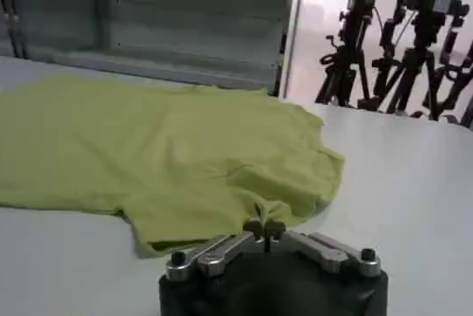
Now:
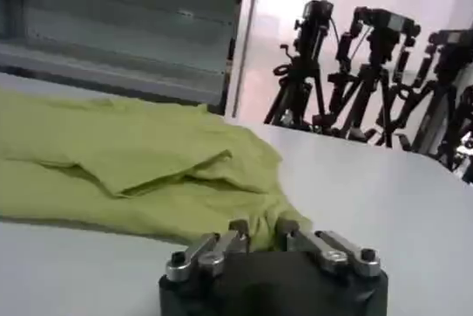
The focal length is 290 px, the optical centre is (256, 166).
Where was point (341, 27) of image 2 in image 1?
[384, 15]
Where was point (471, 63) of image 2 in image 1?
out of view
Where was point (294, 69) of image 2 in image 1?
[339, 57]
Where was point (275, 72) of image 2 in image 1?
[322, 62]
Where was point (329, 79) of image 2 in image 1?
[373, 65]
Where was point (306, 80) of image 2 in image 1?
[350, 67]
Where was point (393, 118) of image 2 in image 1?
[440, 99]
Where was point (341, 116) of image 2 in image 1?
[386, 99]
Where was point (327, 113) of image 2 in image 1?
[372, 97]
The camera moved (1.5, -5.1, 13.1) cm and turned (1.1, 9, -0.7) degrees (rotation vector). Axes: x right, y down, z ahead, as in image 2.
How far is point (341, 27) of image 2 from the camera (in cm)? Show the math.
In image 1: (384, 15)
Lens distortion: small
Without the rotation = (384, 15) rotated by (-1.1, -9, 0.7) degrees = (333, 31)
Disparity in x = 333 - 341 = -8 px, too small to triangulate
Depth ~ 133.6 cm
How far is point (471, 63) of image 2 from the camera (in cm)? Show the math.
In image 1: out of view, so can't triangulate
Depth ~ 100.8 cm
